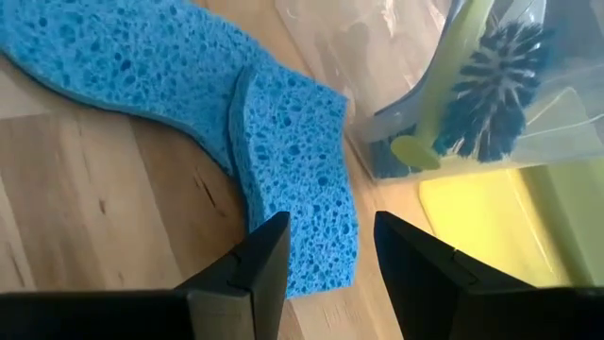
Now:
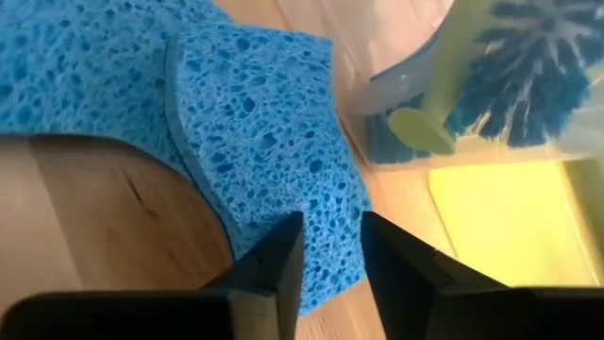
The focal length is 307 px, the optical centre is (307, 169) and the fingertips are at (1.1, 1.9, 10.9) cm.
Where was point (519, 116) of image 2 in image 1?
[484, 141]
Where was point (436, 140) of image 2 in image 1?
[427, 159]
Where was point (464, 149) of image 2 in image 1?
[447, 165]
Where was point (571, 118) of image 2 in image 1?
[516, 142]
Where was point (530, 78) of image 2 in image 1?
[489, 115]
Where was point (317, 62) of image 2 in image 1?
[335, 110]
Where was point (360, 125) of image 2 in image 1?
[367, 148]
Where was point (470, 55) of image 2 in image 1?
[447, 99]
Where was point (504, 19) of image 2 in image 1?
[468, 76]
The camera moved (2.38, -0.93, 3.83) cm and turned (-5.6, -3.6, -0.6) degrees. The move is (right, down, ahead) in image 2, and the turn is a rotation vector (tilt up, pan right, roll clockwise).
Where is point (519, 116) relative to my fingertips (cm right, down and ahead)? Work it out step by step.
Same point in image 1: (484, 141)
Lens distortion: small
Corrected for the turn = (484, 141) rotated by (5.6, 3.6, 0.6) degrees = (514, 111)
Shift in x = 514 - 519 = -5 px, too small to triangulate
Depth: about 10.5 cm
Right of the camera = (x - centre x) * depth / focal length = (519 - 307) * 10.5 / 307 = 7.3 cm
Down from the camera = (y - centre y) * depth / focal length = (116 - 169) * 10.5 / 307 = -1.8 cm
From the fingertips = (right, down, depth) - fingertips = (7.3, -1.8, 10.5) - (1.1, 1.9, 10.9) = (6.2, -3.7, -0.4) cm
Between the fingers? no
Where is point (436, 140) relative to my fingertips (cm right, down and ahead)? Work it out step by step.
Same point in image 1: (427, 159)
Lens distortion: small
Corrected for the turn = (427, 159) rotated by (5.6, 3.6, 0.6) degrees = (451, 129)
Shift in x = 451 - 436 = 15 px
Pixels from centre = 451 - 307 = 144 px
Depth = (focal length * move right - pixels from centre * move ahead) / shift = (307 * 2.38 - 144 * 3.83) / 15 = (730.66 - 551.52) / 15 = 179.14 / 15 = 11.9 cm
Right of the camera = (x - centre x) * depth / focal length = (436 - 307) * 11.9 / 307 = 5.0 cm
Down from the camera = (y - centre y) * depth / focal length = (140 - 169) * 11.9 / 307 = -1.1 cm
From the fingertips = (right, down, depth) - fingertips = (5.0, -1.1, 11.9) - (1.1, 1.9, 10.9) = (3.9, -3.0, 1.0) cm
Between the fingers? no
